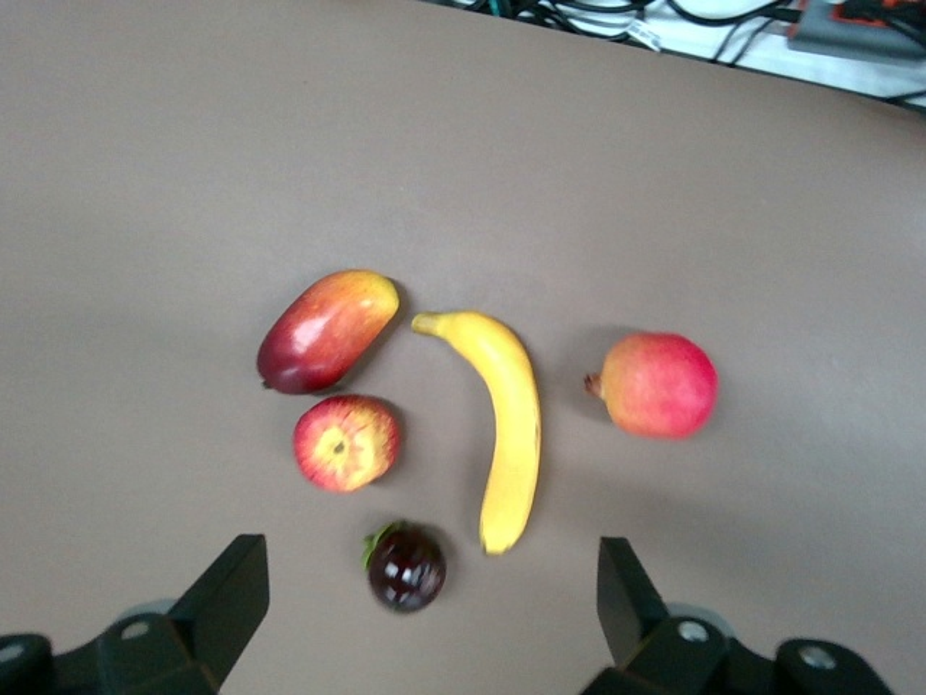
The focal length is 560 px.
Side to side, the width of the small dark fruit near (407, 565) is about 57 mm.
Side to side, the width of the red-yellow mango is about 63 mm.
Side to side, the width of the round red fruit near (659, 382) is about 78 mm.
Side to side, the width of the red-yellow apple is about 76 mm.
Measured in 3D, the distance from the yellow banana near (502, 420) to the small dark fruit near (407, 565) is 125 mm.
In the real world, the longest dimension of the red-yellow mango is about 117 mm.
